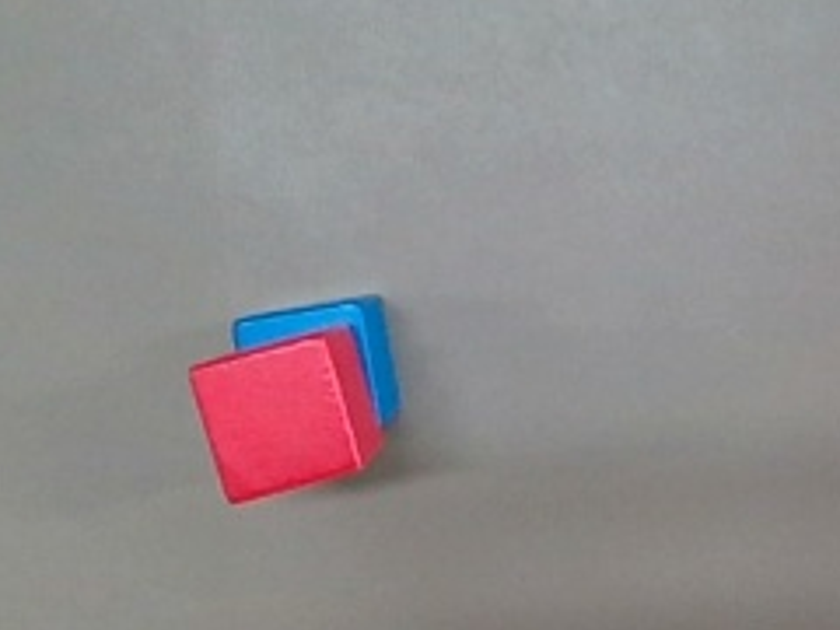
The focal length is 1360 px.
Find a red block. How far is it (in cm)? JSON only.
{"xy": [288, 418], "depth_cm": 45.6}
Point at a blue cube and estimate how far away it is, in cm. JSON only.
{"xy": [344, 313], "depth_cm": 50.6}
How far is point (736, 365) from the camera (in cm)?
55.3
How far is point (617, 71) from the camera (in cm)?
53.7
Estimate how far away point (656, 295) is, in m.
0.549
